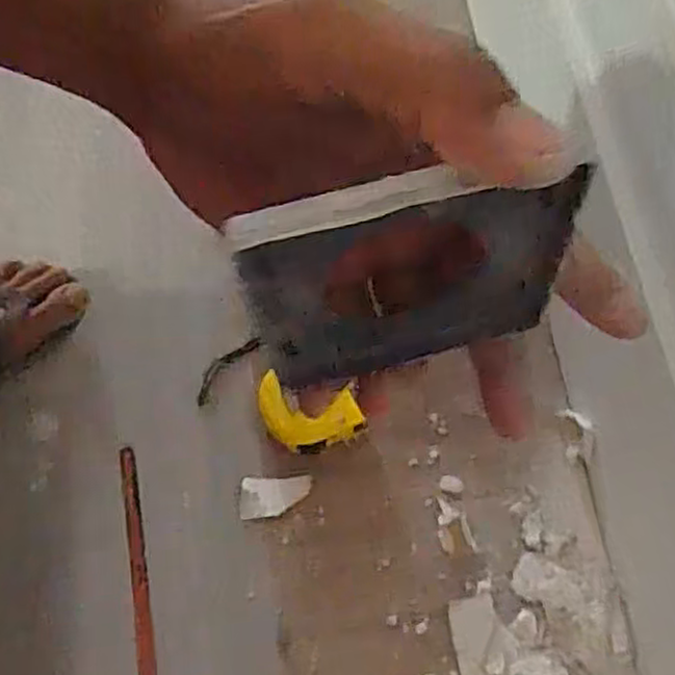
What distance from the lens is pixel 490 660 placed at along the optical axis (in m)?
0.580

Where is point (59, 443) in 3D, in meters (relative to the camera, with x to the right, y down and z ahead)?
(-0.240, 0.092, 0.659)

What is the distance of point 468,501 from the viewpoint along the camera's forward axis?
2.089ft

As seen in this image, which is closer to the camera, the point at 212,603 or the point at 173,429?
the point at 212,603

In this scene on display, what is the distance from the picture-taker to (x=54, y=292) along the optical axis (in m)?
0.673

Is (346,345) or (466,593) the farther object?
(466,593)

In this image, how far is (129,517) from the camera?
2.094ft

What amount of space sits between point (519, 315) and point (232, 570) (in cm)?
44.9

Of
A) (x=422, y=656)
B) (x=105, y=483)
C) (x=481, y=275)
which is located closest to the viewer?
(x=481, y=275)

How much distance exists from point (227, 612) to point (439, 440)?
0.739ft

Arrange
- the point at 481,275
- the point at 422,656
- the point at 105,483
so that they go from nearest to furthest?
the point at 481,275
the point at 422,656
the point at 105,483

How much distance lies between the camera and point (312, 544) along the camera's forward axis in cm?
62.0

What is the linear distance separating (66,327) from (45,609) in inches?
9.40

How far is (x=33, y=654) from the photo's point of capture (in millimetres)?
589

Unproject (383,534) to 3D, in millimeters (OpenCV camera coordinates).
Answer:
(37, 161, 624)

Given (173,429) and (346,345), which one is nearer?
(346,345)

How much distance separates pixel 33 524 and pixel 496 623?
15.16 inches

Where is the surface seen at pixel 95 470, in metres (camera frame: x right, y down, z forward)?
(-0.207, 0.114, 0.652)

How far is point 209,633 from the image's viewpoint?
1.946 feet

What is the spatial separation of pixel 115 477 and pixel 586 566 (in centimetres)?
39.6

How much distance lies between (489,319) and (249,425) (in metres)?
0.454

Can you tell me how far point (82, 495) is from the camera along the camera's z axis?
25.40 inches

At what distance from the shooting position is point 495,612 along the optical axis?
0.595m
